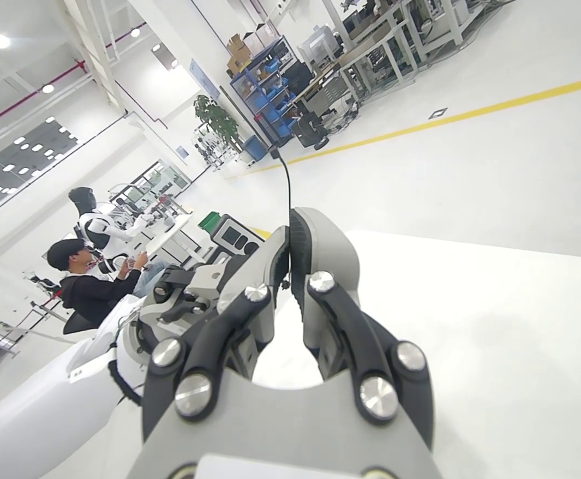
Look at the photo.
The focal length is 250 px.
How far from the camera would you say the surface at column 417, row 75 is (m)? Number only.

2.97

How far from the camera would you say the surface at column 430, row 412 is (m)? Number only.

0.06

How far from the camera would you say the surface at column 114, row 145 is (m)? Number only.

5.30

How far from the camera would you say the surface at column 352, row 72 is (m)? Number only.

3.65

